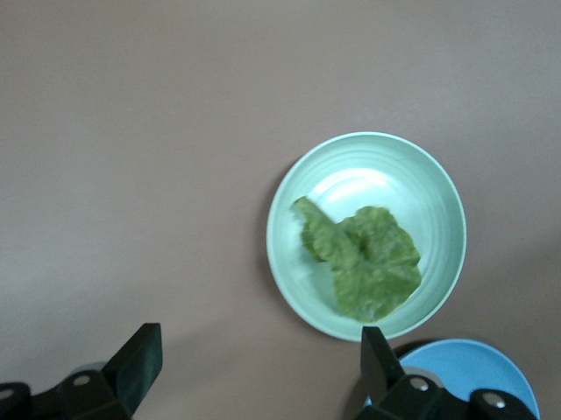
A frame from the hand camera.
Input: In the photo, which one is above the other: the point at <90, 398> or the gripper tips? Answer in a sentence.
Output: In the photo, the gripper tips are above the point at <90, 398>.
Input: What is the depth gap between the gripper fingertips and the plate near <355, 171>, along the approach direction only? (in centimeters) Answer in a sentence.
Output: Counting only the direction the gripper points, the plate near <355, 171> is ahead of the jaw tips by 18.2 cm.
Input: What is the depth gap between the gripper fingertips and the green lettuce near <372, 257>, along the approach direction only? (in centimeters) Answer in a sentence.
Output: Counting only the direction the gripper points, the green lettuce near <372, 257> is ahead of the jaw tips by 16.8 cm.
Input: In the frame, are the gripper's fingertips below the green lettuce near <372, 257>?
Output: Yes.
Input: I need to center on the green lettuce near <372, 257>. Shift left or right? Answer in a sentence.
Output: The green lettuce near <372, 257> lies to the gripper's right.
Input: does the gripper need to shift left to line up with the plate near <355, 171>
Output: no
